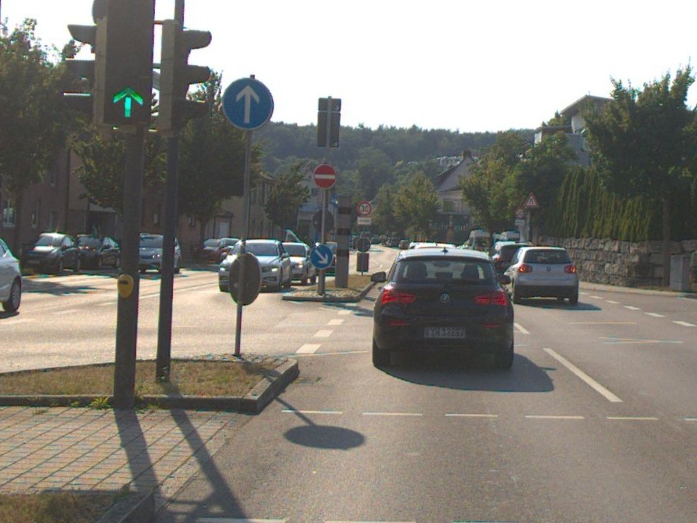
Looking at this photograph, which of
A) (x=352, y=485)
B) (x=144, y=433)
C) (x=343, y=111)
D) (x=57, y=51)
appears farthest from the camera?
(x=57, y=51)

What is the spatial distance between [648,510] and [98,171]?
177 ft

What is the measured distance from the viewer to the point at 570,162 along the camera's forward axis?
219 feet

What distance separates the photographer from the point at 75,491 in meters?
6.55

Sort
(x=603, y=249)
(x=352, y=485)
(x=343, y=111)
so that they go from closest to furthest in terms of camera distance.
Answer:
(x=352, y=485)
(x=343, y=111)
(x=603, y=249)

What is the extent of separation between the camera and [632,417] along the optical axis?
1058cm

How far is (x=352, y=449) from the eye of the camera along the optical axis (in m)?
8.88

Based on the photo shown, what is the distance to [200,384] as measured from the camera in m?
11.6

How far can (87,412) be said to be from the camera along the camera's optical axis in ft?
34.4

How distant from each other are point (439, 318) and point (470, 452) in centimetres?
507

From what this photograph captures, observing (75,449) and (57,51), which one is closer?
(75,449)

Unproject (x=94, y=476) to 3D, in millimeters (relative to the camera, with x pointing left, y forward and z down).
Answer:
(1574, 7726, 1275)

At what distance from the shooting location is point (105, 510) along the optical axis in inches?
249

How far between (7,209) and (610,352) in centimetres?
4231

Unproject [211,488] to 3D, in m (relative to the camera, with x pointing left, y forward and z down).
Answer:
(0.83, 7.47, 1.31)

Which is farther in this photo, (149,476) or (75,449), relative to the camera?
(75,449)

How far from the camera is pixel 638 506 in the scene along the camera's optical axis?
22.9ft

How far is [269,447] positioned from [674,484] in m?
2.99

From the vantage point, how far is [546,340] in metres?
19.3

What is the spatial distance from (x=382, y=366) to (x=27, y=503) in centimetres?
860

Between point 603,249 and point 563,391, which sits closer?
point 563,391

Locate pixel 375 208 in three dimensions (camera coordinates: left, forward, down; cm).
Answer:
(-114, 5044, -210)

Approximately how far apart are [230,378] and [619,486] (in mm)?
5408
